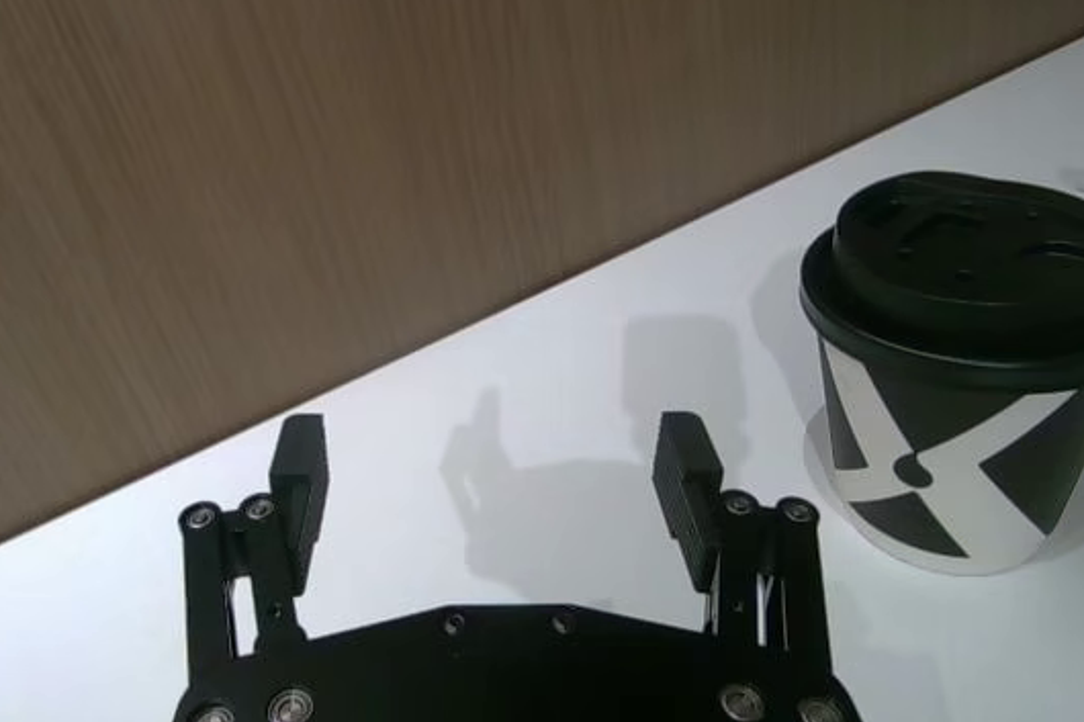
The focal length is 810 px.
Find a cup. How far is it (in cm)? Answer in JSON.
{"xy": [956, 373], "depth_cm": 20.2}
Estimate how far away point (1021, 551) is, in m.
0.245
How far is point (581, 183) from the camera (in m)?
0.439
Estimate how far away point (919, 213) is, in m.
0.235
